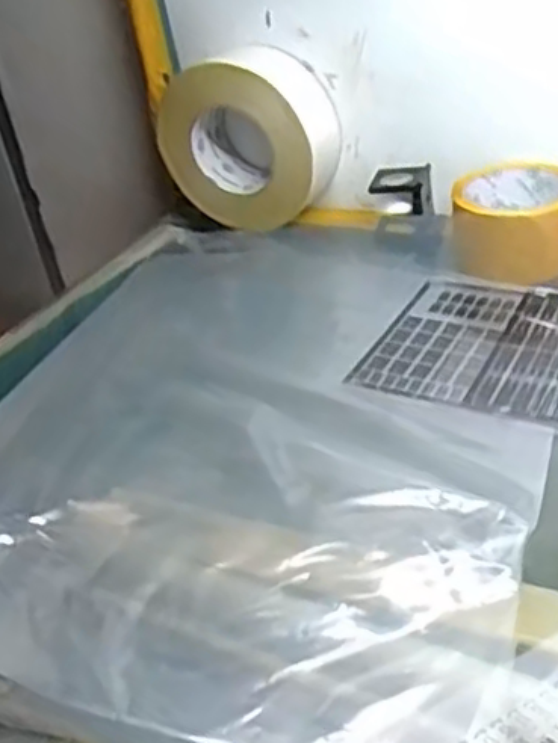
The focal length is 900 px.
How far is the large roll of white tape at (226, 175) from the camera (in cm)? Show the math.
Endpoints: (156, 138), (342, 138)
True span ≈ 15.3 cm
Span in pixels = 342 − 156 = 186 px
Depth = focal length × true span / span in pixels = 900 × 15.3 / 186 = 74.0 cm
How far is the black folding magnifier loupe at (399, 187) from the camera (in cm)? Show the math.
Endpoints: (367, 189), (431, 189)
True span ≈ 5.2 cm
Span in pixels = 431 − 367 = 64 px
Depth = focal length × true span / span in pixels = 900 × 5.2 / 64 = 73.1 cm
